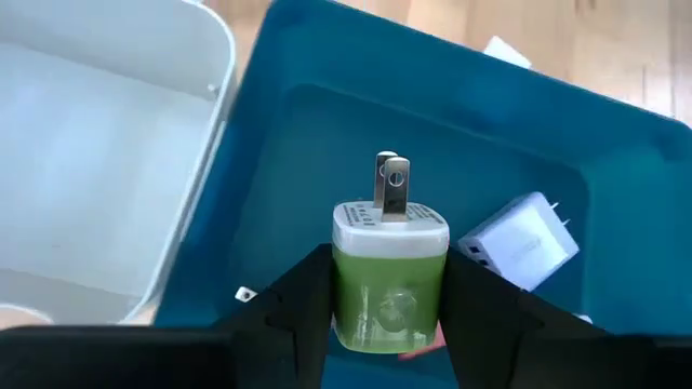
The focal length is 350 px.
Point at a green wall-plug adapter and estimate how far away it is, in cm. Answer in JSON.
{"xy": [389, 283], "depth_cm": 8.5}
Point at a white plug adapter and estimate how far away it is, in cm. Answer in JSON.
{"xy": [519, 240], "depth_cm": 20.9}
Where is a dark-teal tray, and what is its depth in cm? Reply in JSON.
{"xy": [324, 151], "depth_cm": 23.0}
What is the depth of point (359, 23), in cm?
18.7
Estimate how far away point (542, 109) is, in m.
0.22
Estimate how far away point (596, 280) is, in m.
0.24
